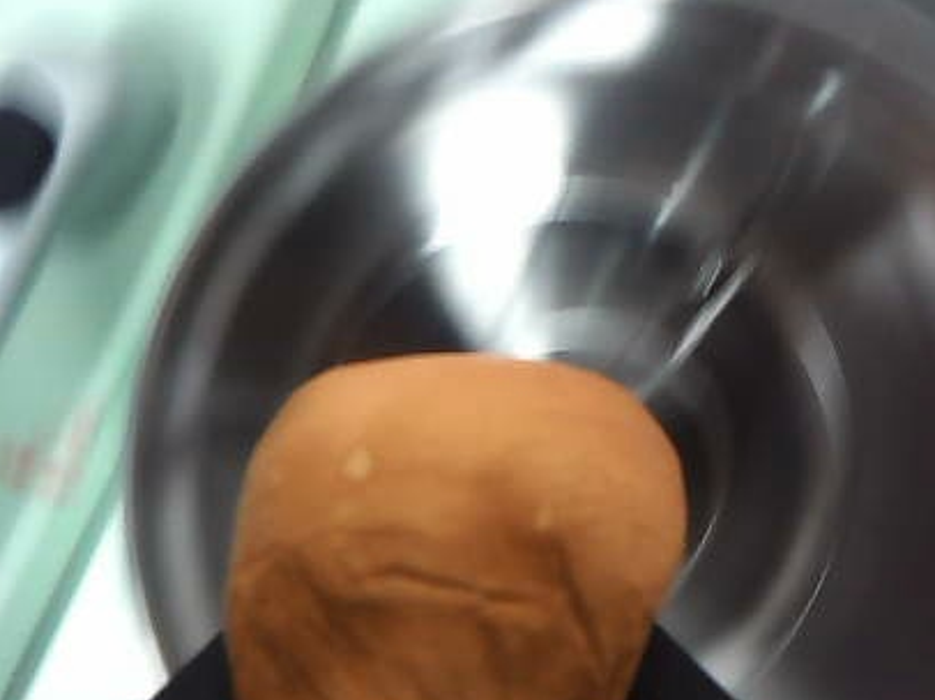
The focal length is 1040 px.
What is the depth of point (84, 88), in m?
0.175
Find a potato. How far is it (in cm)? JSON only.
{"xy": [450, 581], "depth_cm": 8.8}
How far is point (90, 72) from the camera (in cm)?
17.6
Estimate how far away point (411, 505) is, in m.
0.092
